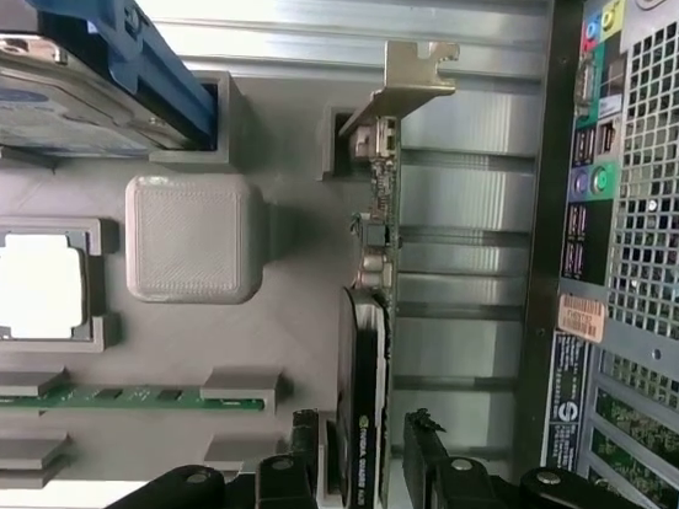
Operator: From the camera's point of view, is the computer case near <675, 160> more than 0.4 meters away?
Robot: nope
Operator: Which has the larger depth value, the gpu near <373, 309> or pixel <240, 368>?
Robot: pixel <240, 368>
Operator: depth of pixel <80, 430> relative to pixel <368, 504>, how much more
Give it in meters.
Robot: about 0.068 meters
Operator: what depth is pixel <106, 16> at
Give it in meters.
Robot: about 0.101 meters
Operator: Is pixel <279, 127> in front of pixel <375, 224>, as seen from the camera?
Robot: nope
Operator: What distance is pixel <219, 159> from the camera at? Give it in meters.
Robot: about 0.203 meters
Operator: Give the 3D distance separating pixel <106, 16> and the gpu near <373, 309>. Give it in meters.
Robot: about 0.118 meters
